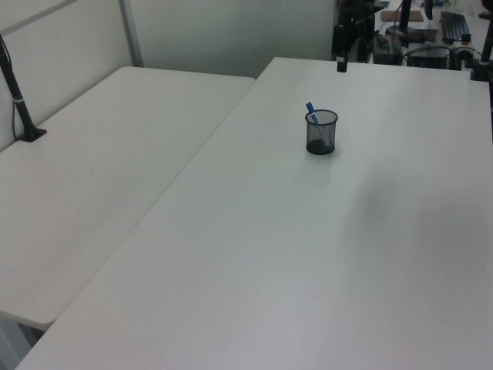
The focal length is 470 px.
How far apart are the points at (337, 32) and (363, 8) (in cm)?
7.1
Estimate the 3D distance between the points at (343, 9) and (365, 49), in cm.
13.0
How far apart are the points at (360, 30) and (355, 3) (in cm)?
6.3
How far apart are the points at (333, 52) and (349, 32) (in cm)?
5.3
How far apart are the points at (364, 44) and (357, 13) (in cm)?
11.4
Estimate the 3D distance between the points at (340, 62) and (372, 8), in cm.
12.6
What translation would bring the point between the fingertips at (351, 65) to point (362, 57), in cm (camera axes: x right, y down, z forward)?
3.0, -2.5, 2.1
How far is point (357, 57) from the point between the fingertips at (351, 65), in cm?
4.5
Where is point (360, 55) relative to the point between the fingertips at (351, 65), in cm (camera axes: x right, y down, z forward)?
2.7, -2.9, 2.2
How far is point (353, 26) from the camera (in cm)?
101.4
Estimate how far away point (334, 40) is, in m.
1.010
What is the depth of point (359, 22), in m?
1.030
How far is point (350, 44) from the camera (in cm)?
102.2
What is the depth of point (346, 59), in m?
1.037
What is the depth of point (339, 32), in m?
0.998
